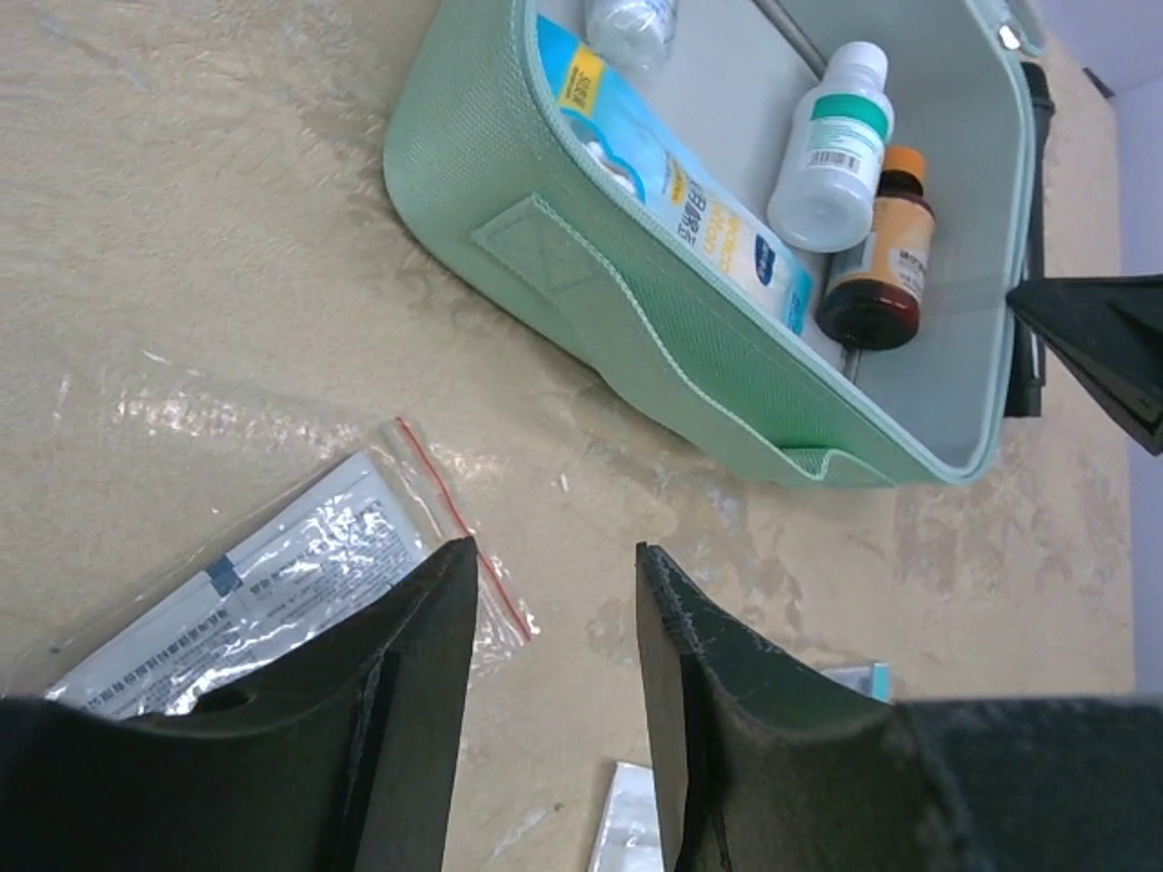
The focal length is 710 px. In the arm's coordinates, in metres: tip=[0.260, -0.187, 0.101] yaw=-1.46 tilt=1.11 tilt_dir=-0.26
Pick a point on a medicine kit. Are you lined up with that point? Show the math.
Medicine kit: at (502, 189)
Where the gripper would land if lowered straight down: (400, 553)
Gap right in the picture ≈ 0.003 m
Gap up in the picture ≈ 0.096 m
Picture right, in the arm's axes = (cos(yaw), sin(yaw)) = (cos(-1.46), sin(-1.46)) = (0.111, -0.994)
Picture up, in the arm's axes = (-sin(yaw), cos(yaw)) = (0.994, 0.111)
Move = gap right × picture right + gap up × picture up = 0.003 × (0.111, -0.994) + 0.096 × (0.994, 0.111) = (0.096, 0.008) m
Goal = tip + move = (0.260, -0.187) + (0.096, 0.008) = (0.356, -0.179) m
Length of the move = √(0.096² + 0.008²) = 0.096 m
Lined up (within 0.02 m)? 0.096 ≥ 0.02, so no
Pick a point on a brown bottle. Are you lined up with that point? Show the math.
Brown bottle: at (869, 307)
Where the gripper would land if lowered straight down: (400, 553)
Gap right in the picture ≈ 0.202 m
Gap up in the picture ≈ 0.110 m
Picture right, in the arm's axes = (cos(yaw), sin(yaw)) = (cos(-1.46), sin(-1.46)) = (0.111, -0.994)
Picture up, in the arm's axes = (-sin(yaw), cos(yaw)) = (0.994, 0.111)
Move = gap right × picture right + gap up × picture up = 0.202 × (0.111, -0.994) + 0.110 × (0.994, 0.111) = (0.132, -0.189) m
Goal = tip + move = (0.260, -0.187) + (0.132, -0.189) = (0.392, -0.376) m
Length of the move = √(0.132² + (-0.189)²) = 0.231 m
Lined up (within 0.02 m)? 0.231 ≥ 0.02, so no
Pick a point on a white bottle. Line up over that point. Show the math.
White bottle: at (842, 126)
Where the gripper would land if lowered straight down: (400, 553)
Gap right in the picture ≈ 0.184 m
Gap up in the picture ≈ 0.192 m
Picture right, in the arm's axes = (cos(yaw), sin(yaw)) = (cos(-1.46), sin(-1.46)) = (0.111, -0.994)
Picture up, in the arm's axes = (-sin(yaw), cos(yaw)) = (0.994, 0.111)
Move = gap right × picture right + gap up × picture up = 0.184 × (0.111, -0.994) + 0.192 × (0.994, 0.111) = (0.211, -0.162) m
Goal = tip + move = (0.260, -0.187) + (0.211, -0.162) = (0.471, -0.349) m
Length of the move = √(0.211² + (-0.162)²) = 0.266 m
Lined up already (within 0.02 m)? 0.266 ≥ 0.02, so no
